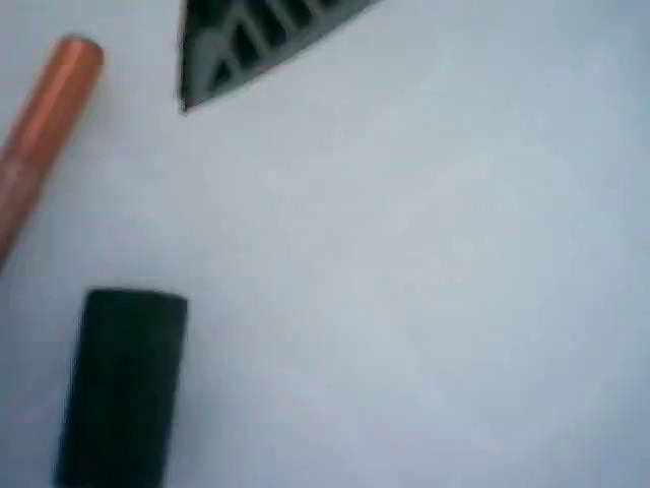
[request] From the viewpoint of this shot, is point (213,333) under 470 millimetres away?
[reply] Yes
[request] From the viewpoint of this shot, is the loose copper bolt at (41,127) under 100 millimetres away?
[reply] No
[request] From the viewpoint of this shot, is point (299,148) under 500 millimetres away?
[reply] Yes
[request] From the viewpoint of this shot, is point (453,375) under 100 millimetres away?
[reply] No
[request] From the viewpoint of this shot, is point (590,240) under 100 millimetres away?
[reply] No
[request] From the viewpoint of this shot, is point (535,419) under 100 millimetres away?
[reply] No
